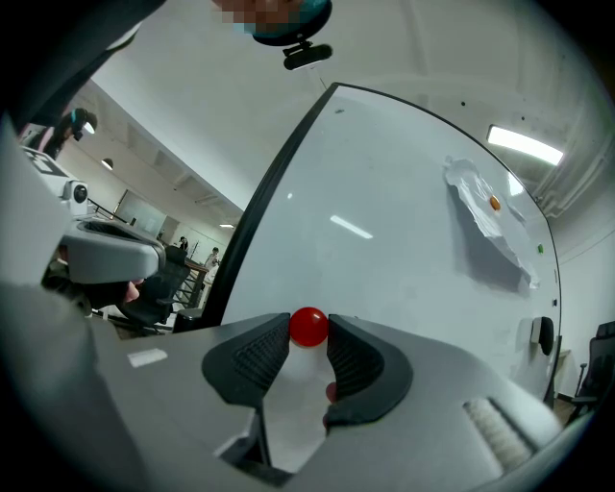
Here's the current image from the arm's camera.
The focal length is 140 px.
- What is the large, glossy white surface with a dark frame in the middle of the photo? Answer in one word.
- Whiteboard
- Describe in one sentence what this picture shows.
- A gripper with dark jaws pinches a small red ball-like item in front of a large white board with a crumpled white sheet on it, in a room with chairs and people in the background.
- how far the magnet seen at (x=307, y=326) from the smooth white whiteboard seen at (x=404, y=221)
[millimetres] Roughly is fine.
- 137 millimetres
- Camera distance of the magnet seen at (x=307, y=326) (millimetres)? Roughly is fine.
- 109 millimetres
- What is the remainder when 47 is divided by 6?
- The remainder is 5.
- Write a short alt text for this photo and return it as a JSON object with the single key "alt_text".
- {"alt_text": "Wide-angle view from a gripper holding a small round red object in front of a board in an office-like room."}
